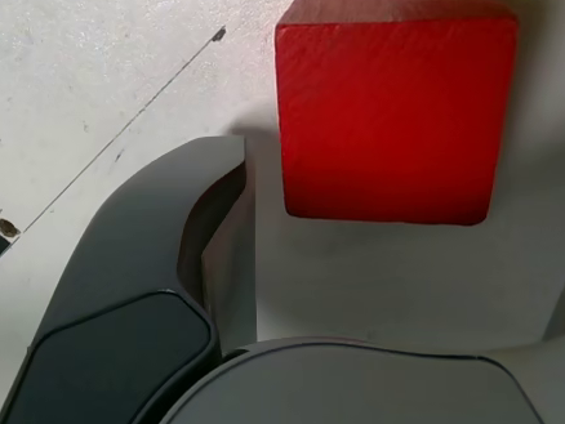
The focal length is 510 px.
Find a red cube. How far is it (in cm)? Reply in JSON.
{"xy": [394, 102], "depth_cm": 9.1}
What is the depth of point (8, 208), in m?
0.182
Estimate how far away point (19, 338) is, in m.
0.222
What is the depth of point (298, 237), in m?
0.158
